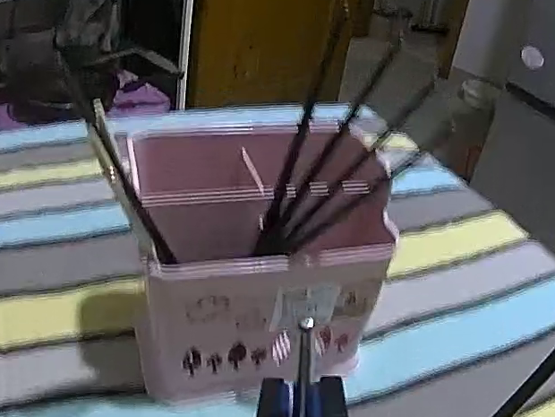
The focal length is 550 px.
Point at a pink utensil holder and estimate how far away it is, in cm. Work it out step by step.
Pixel: (217, 317)
Opposite edges: (144, 267), (392, 253)
Apparent span = √((392 - 144)² + (267 - 253)²) = 248 px
Physical span ≈ 13.6 cm
Distance = focal length · physical span / apparent span = 550 · 13.6 / 248 = 30.2 cm
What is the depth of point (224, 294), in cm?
28.7
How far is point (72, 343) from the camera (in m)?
0.349
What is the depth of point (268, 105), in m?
2.064
